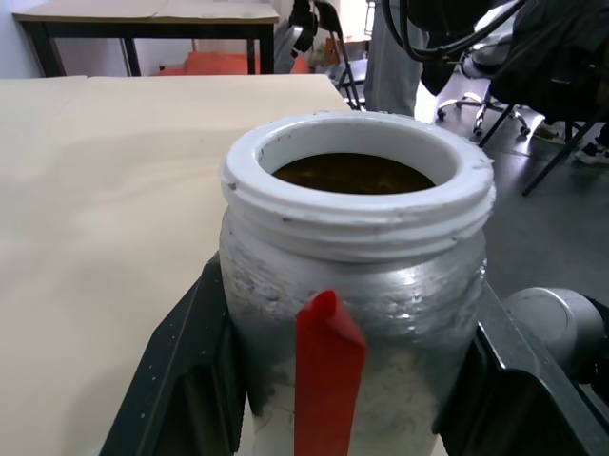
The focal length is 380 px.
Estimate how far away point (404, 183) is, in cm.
7.1
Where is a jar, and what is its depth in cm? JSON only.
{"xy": [401, 256], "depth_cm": 5.3}
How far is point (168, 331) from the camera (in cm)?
6.3
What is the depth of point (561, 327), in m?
0.312
